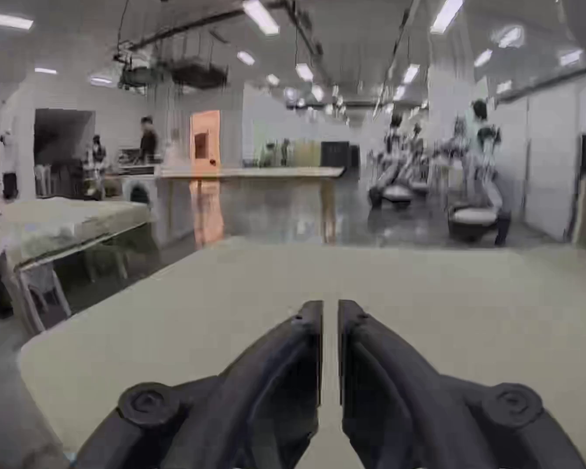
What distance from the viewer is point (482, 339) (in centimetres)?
46.0

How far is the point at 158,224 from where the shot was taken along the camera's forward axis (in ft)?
7.86

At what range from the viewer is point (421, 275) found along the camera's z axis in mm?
849

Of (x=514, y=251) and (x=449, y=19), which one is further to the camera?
(x=449, y=19)

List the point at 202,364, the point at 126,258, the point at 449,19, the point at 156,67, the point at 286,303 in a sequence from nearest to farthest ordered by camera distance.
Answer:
the point at 202,364, the point at 286,303, the point at 126,258, the point at 449,19, the point at 156,67

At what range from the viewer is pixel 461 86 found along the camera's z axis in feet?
13.69

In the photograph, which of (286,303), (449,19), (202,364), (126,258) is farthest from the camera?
(449,19)

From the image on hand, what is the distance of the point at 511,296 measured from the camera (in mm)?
586

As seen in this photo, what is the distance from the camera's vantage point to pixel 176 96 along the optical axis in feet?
21.89

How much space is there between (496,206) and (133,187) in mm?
3941

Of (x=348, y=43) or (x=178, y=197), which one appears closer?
(x=178, y=197)

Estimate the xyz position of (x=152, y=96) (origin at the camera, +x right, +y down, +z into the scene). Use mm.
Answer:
(-4636, -4080, 6308)

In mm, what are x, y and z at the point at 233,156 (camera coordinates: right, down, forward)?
(-1827, -2268, 7087)

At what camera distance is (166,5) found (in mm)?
3909

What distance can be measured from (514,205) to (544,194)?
0.76 metres

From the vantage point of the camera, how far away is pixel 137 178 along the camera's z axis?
2.30m

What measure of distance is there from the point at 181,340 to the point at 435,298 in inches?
29.16

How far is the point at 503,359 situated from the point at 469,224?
7.330 ft

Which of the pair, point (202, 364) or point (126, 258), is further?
point (126, 258)

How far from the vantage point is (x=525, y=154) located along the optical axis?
2.24 m

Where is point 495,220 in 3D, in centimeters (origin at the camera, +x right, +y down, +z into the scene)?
(205.4, -6.1, 196.6)

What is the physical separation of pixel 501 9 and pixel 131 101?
35.483 ft

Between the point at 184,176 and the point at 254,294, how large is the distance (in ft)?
6.27
